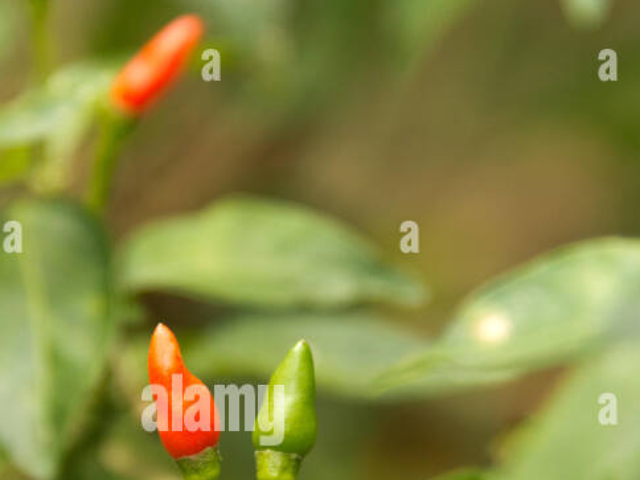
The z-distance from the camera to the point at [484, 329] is 0.257 meters.
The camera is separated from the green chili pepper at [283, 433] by 0.293 meters.
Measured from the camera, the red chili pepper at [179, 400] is 0.299 meters away.
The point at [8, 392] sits 0.372 meters from the camera.
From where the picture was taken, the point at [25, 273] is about 0.388 meters away.
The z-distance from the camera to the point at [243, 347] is 0.433 meters.
